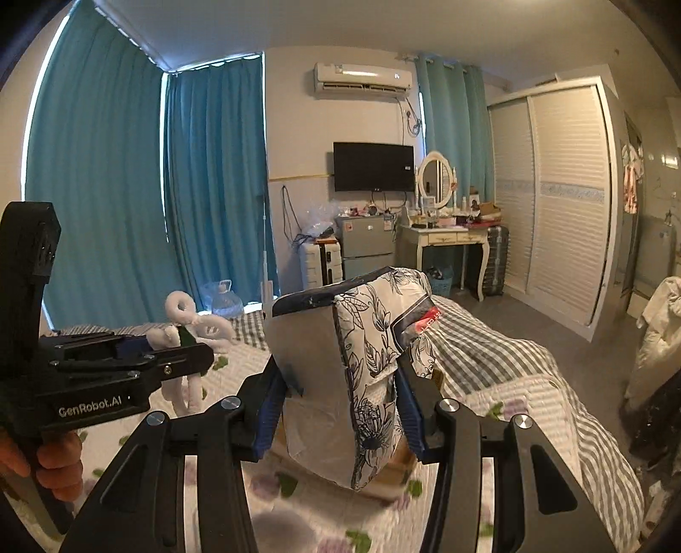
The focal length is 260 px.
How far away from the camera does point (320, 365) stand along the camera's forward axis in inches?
3.37

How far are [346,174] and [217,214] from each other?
44.17 inches

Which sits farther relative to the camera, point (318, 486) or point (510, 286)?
point (510, 286)

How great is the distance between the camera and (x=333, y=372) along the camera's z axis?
84mm

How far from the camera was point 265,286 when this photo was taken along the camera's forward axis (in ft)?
6.978

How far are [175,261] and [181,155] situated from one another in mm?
927

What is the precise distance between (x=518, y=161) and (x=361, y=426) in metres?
2.705

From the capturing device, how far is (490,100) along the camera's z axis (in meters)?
1.875

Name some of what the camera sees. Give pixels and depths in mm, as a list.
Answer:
- tissue pack (340, 374): 82 mm

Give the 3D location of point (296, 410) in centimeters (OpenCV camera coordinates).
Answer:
(-1.8, 5.1, 9.8)

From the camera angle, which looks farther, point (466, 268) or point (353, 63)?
point (466, 268)

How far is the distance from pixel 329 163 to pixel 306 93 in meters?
0.691

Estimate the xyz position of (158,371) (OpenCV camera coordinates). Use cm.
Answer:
(-9.3, 4.4, 10.6)

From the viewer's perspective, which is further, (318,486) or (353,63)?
(353,63)

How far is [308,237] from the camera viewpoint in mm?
1949

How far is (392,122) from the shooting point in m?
1.970

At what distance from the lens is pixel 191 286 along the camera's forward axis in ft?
6.769

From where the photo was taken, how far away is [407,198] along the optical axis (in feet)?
7.193
